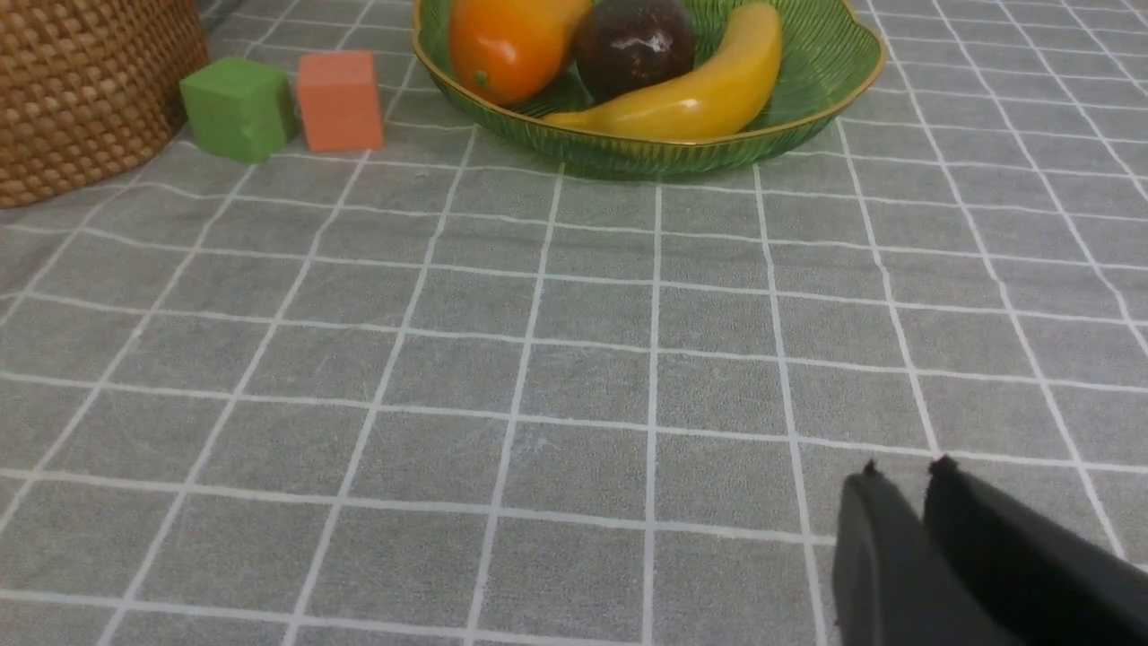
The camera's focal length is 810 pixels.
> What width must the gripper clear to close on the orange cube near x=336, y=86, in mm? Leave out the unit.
36
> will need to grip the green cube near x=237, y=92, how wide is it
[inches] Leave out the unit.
1.9
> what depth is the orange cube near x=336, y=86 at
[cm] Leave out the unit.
38.0
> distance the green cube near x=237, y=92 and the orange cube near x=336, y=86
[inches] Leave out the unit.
1.7
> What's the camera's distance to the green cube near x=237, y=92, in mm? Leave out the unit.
375
